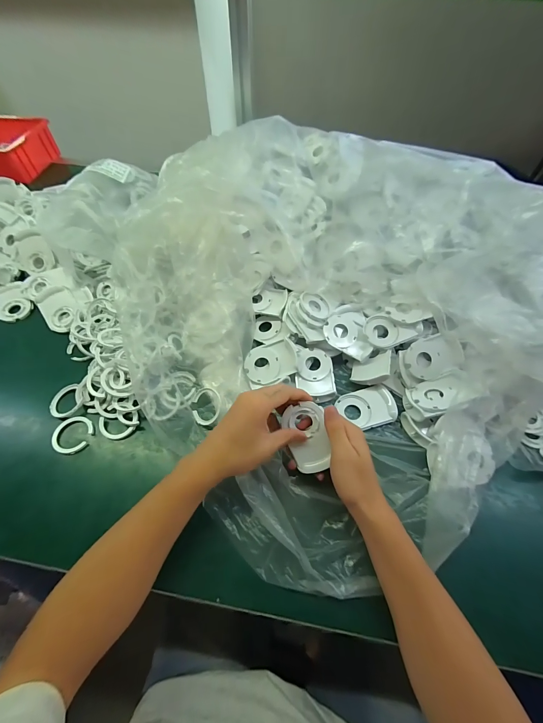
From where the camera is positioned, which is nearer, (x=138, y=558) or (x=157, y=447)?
(x=138, y=558)

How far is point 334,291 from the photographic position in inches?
20.21

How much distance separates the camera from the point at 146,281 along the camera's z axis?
0.448 meters

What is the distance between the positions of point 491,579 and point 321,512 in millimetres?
207

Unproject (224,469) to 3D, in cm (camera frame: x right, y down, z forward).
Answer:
(-4.8, 11.1, 30.3)

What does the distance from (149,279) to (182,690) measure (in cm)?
55.6

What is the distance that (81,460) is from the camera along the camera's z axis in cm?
39.4

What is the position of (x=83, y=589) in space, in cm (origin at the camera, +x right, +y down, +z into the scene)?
(-17.1, 20.8, 27.0)

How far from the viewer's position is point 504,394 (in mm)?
400

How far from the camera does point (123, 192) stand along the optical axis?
1.919ft

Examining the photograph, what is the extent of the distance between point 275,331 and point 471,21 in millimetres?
1987

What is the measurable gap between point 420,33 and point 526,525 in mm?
2238

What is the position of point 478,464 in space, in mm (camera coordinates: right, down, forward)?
(253, 127, 365)

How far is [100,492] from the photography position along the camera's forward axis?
0.374 meters

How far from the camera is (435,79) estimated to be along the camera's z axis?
1610mm

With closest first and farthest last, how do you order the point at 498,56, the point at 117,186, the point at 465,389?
the point at 465,389, the point at 117,186, the point at 498,56

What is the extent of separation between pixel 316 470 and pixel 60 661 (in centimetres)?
28.6

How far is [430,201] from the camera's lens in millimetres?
503

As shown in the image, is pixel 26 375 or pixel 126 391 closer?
pixel 126 391

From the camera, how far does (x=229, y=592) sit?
1.033 feet

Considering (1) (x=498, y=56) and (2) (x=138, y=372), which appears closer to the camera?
(2) (x=138, y=372)

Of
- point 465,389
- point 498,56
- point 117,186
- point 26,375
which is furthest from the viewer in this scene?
point 498,56

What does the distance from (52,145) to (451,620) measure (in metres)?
1.344
